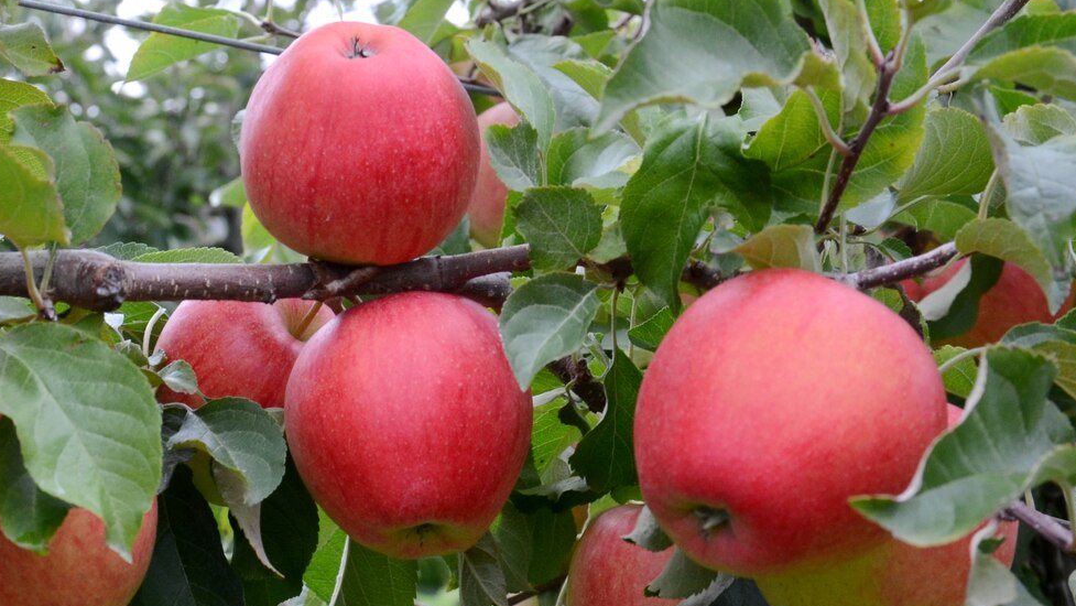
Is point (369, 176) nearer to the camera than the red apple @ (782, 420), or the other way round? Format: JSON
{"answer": "red apple @ (782, 420)"}
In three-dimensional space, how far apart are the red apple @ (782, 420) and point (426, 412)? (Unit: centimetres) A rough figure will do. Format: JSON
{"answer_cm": 12}
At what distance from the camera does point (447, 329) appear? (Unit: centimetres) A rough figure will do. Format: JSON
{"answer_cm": 62}
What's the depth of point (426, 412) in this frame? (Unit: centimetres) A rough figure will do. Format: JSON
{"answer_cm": 60}
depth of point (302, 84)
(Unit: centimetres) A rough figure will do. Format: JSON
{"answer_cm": 64}
